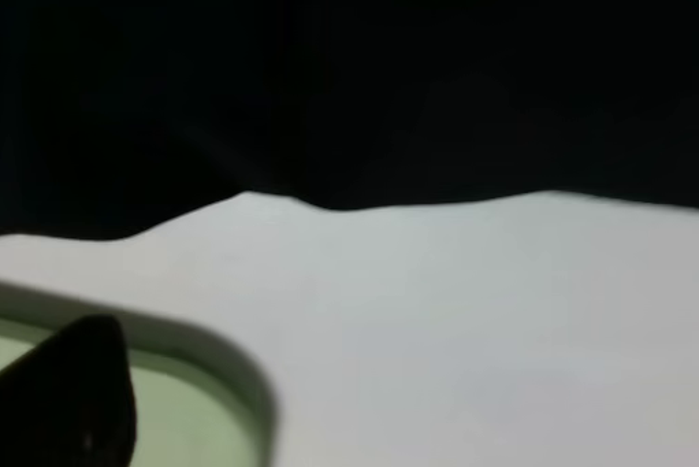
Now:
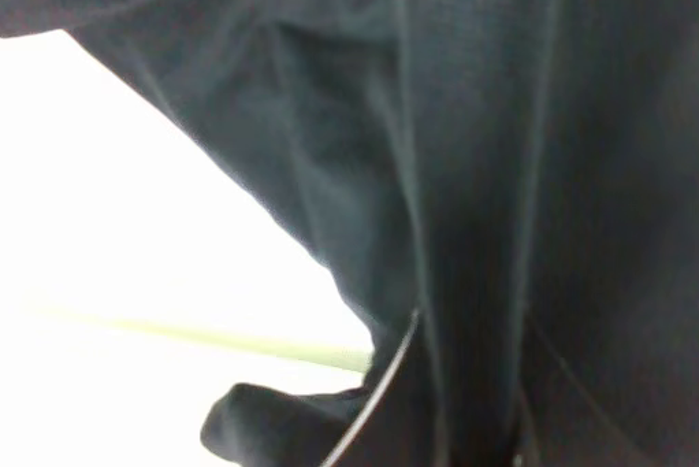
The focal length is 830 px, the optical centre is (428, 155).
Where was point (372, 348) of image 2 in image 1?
out of view
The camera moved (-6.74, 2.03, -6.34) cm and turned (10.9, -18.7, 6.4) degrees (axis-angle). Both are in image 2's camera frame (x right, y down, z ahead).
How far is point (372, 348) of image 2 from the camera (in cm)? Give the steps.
Same point in image 1: out of view, so can't triangulate
Depth by eye: about 35.2 cm
